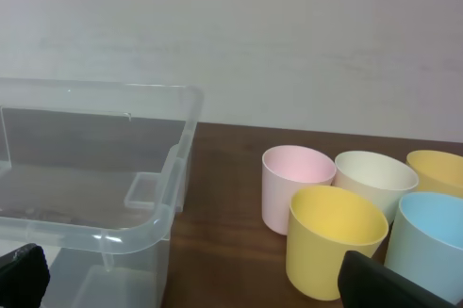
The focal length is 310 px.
Q1. Relative to the hand, does the pink cup fall on the left or right? Tell me briefly.
A1. right

Q2. Tool tip moves 580 mm along its heading. Still short of the pink cup afterwards? Yes or no?
A2. No

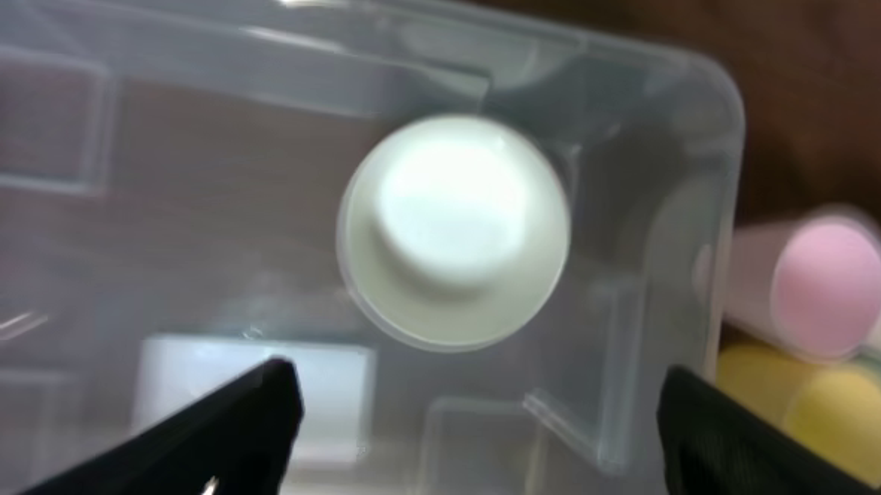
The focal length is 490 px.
Q3. Relative to the hand, does the white bowl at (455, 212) fall on the left or right? Tell me briefly.
A3. left

Q4. Tool tip moves 500 mm along its heading. Still short of the white bowl afterwards? Yes or no?
A4. No

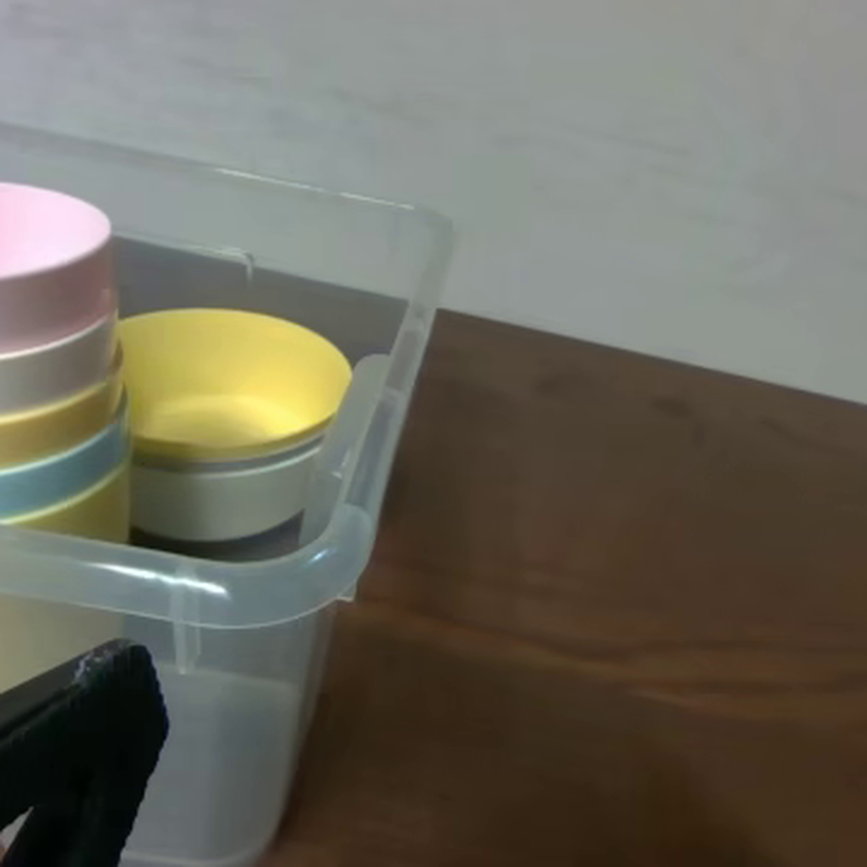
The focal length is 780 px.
Q5. Relative to the hand, does the white bowl at (201, 502) fall on the left or right? Tell me briefly.
A5. left

Q6. Tool tip moves 300 mm along its heading. Still short of the white bowl at (201, 502) afterwards? Yes or no?
A6. No

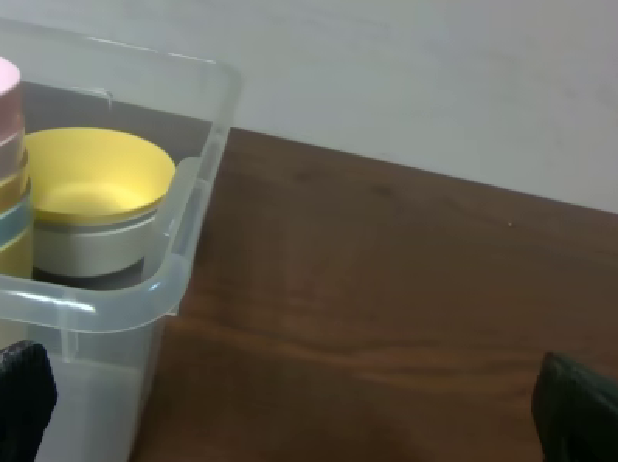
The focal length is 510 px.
Q7. Relative to the hand, does the white bowl at (78, 251) fall on the left or right? Tell me briefly.
A7. left

Q8. Tool tip moves 400 mm along its heading. Still short of the white bowl at (78, 251) afterwards? Yes or no?
A8. No

